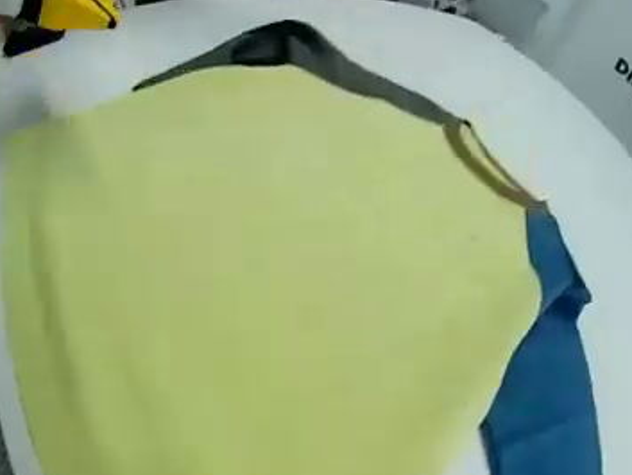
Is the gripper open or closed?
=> The photograph does not show enough of the gripper to determine whether it is open or closed.
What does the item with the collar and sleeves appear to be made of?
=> Fabric
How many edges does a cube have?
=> A cube has twelve edges.
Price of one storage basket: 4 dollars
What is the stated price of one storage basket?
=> 4 dollars
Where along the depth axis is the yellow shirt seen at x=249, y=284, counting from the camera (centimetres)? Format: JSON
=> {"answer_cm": 20.3}
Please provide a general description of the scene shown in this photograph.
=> A garment with a pale yellow body, one dark grey sleeve and one blue sleeve is spread out on a white surface with a curved edge. A yellow and black object is partly visible in the upper left corner. Some dark lettering appears on a pale surface at the right edge.
